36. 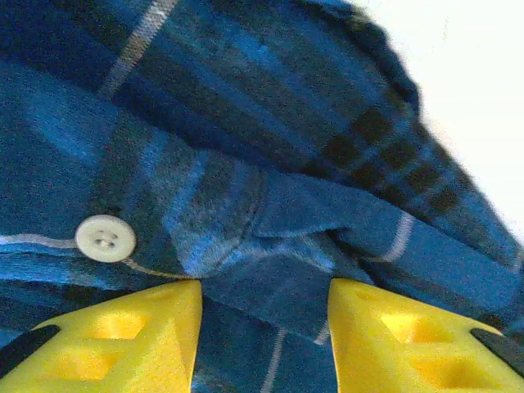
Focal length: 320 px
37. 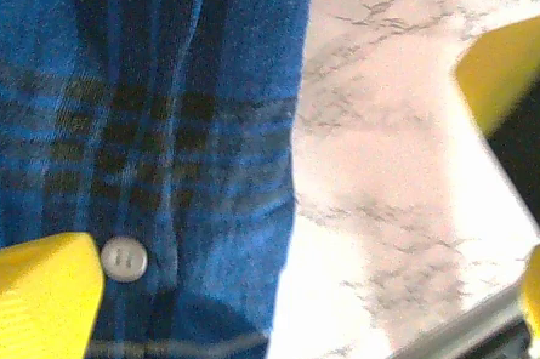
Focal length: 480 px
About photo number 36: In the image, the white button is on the left.
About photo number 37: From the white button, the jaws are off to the right as seen in the photo.
